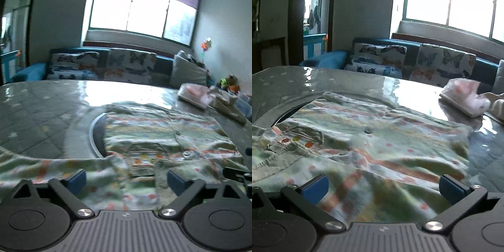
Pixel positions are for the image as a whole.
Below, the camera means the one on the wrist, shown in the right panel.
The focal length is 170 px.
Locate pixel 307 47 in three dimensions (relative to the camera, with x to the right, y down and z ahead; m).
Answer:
(-1.391, -1.542, 2.903)

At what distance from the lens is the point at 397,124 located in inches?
12.15

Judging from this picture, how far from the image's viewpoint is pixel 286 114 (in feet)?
1.067

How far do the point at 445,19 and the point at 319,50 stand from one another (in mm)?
2576

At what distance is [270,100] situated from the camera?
0.376 m

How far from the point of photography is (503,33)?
6.045 feet

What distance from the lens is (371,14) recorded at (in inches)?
68.66

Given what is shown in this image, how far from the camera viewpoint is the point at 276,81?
0.510 meters

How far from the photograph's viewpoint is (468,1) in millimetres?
1812

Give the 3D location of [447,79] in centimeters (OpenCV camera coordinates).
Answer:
(69.3, -48.1, 158.3)

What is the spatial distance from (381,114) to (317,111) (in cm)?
13.2

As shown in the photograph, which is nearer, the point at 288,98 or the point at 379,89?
the point at 288,98

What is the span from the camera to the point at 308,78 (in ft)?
1.728

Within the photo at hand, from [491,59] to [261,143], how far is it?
97.66 inches

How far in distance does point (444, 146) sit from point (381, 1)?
6.706 feet

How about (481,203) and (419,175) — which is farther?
(419,175)

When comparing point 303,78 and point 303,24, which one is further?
point 303,24

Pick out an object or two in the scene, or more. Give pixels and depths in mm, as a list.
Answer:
- folded pink garment (464, 97): 372 mm
- shirt (384, 141): 267 mm
